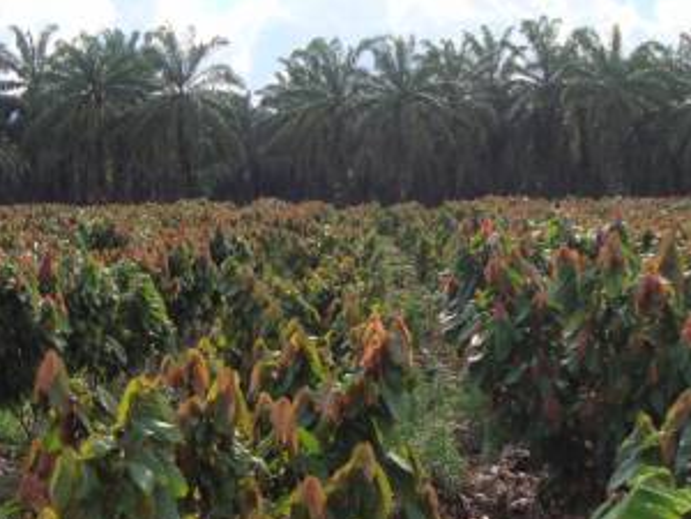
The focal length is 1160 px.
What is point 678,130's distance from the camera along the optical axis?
4748cm

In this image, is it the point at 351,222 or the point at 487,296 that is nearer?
the point at 487,296

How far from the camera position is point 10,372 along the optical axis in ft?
25.5

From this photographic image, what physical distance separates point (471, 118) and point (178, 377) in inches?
1805

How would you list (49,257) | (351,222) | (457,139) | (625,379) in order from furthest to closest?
(457,139), (351,222), (49,257), (625,379)

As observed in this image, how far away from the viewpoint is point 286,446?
357cm

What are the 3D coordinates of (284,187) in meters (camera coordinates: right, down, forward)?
(-2.99, -3.50, 56.66)

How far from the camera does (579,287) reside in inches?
246

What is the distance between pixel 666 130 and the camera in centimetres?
4847

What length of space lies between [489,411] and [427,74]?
4219cm

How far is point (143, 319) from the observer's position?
921 cm

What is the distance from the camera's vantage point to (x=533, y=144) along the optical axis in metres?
49.9

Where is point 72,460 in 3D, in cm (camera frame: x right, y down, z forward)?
(-62, 45, 264)

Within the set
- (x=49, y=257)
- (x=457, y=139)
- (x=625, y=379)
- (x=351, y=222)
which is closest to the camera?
(x=625, y=379)

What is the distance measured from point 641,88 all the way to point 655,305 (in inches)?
1708

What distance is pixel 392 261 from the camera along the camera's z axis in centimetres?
1837

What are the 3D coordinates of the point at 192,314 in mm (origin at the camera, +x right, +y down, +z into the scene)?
(-1482, 531, 11246)

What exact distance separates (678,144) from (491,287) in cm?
4317

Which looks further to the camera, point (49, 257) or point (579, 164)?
point (579, 164)

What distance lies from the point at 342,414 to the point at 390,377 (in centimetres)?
20

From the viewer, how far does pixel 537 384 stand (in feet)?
20.4

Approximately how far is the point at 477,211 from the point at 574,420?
1517 cm
